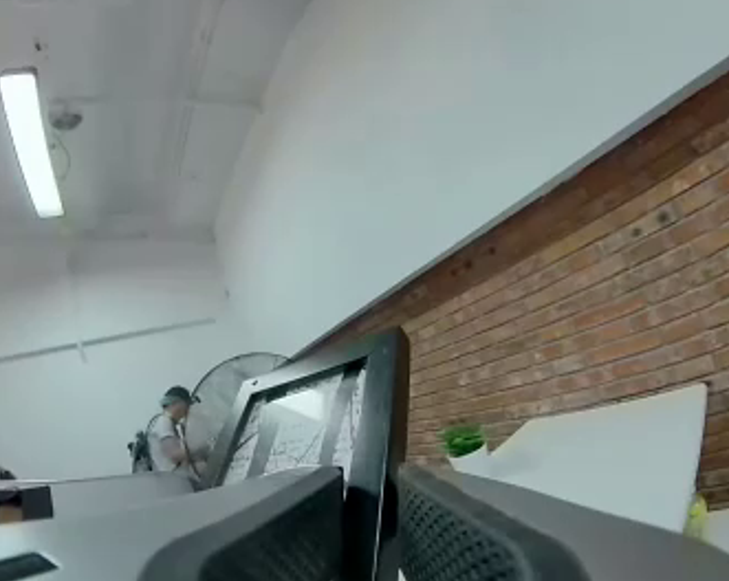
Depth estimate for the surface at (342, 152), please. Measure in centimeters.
Close to 150.4 cm.

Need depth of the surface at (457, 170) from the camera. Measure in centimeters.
104.0 cm.

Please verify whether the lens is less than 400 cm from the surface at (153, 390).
Yes.

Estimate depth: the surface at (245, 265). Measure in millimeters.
Its depth is about 2774 mm.

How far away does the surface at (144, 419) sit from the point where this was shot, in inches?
Its depth is about 99.1 in.

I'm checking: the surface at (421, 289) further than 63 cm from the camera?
Yes.

